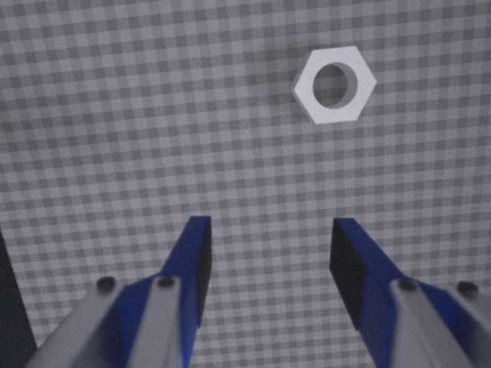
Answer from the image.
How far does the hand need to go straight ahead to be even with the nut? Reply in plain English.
About 7.0 centimetres.
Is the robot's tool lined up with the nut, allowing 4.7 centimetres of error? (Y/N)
N
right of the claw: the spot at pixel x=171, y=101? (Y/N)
N
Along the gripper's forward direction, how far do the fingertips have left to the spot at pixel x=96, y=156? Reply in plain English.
8.5 centimetres along the approach axis.
